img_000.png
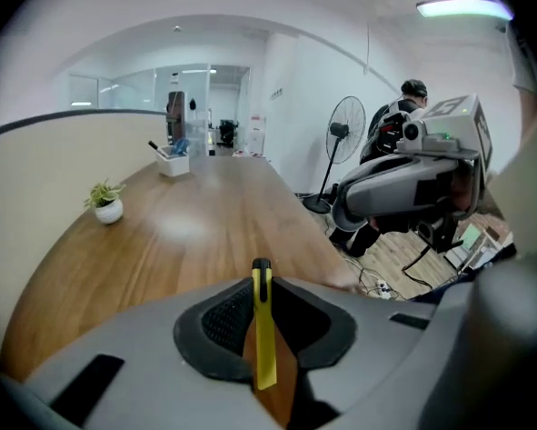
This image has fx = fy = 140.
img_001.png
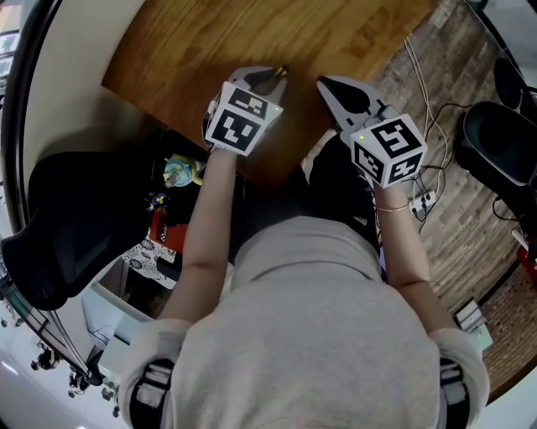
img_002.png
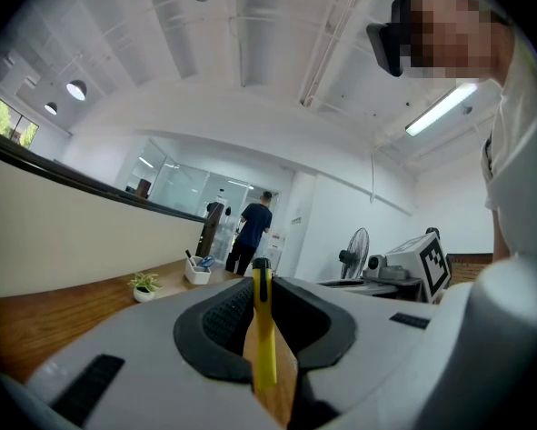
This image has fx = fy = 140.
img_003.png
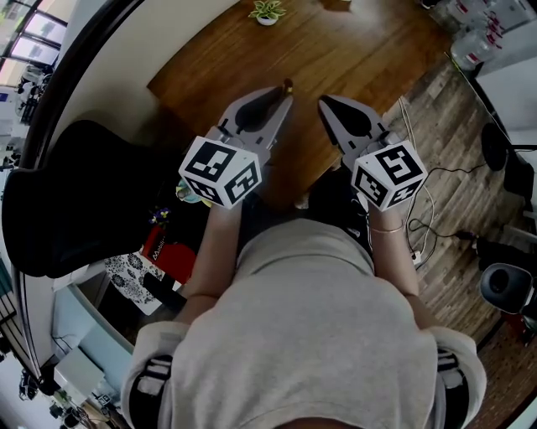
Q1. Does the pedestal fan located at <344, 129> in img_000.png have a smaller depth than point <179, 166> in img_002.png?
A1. Yes.

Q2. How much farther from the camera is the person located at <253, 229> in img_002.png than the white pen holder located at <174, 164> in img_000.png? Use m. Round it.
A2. 1.79 metres.

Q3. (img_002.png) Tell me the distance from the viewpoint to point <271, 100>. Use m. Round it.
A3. 2.00 metres.

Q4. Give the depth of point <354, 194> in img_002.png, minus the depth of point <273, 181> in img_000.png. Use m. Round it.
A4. 1.50 metres.

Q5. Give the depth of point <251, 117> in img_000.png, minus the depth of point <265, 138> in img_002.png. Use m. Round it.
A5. 0.30 metres.

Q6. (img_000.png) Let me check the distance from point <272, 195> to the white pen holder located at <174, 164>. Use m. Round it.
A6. 0.35 metres.

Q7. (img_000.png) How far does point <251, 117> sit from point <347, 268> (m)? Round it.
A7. 2.76 metres.

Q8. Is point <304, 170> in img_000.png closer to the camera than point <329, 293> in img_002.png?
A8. No.

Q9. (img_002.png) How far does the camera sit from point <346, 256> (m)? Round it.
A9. 1.50 metres.

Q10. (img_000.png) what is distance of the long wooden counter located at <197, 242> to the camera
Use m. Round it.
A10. 0.20 metres.

